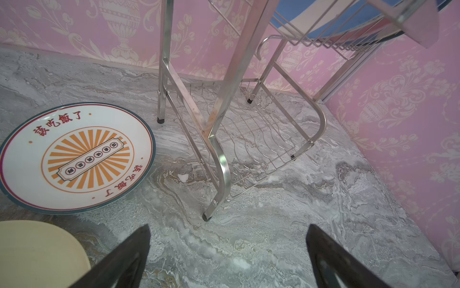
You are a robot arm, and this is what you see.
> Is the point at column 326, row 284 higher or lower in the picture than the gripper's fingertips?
lower
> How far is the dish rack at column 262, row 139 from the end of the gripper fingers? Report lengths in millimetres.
406
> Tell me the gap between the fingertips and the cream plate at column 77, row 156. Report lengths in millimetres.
311
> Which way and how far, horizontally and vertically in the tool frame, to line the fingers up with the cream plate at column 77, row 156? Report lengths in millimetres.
left: 255, then down: 56
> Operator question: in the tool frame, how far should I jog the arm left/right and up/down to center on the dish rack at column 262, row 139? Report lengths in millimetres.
right: 103, then down: 125
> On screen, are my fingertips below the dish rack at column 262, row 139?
yes
